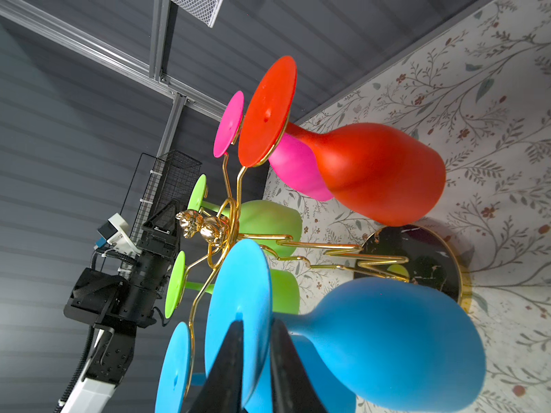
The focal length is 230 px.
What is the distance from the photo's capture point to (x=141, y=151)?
0.71 metres

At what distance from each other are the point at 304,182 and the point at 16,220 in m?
0.74

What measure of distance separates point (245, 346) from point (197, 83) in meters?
0.83

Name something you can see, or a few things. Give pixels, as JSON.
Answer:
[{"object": "gold wire wine glass rack", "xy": [225, 229]}, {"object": "blue wine glass", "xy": [385, 340]}]

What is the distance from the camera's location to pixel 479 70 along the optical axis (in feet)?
1.16

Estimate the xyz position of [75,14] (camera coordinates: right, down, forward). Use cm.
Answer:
(-52.9, -47.7, 56.1)

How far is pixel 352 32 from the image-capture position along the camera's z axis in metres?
0.49

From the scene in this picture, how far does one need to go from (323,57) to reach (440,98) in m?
0.29

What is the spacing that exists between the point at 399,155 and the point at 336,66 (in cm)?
48.5

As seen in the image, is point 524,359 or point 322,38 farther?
point 322,38

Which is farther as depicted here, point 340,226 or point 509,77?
point 340,226

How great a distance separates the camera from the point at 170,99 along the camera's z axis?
0.77m

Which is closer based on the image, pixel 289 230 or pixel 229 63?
pixel 289 230

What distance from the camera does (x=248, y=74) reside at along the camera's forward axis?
66.1cm

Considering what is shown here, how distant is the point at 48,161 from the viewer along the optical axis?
1.912 ft

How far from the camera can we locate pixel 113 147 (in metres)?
0.67

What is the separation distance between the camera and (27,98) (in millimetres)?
567

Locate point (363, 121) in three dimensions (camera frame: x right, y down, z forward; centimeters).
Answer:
(19.2, -17.8, 52.7)
